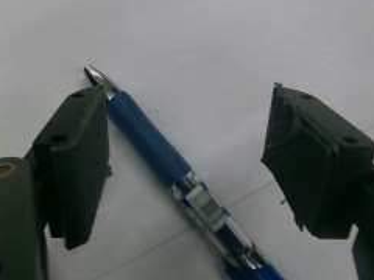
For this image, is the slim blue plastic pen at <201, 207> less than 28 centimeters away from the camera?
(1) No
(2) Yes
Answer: (2)
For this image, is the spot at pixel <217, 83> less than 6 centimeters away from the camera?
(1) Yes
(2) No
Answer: (2)
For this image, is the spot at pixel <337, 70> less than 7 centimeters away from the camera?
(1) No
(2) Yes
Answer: (1)
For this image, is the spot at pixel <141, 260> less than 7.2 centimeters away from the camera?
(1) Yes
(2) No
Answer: (2)
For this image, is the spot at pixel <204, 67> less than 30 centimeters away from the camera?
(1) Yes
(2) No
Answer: (1)
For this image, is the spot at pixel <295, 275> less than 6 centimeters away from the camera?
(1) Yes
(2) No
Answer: (2)
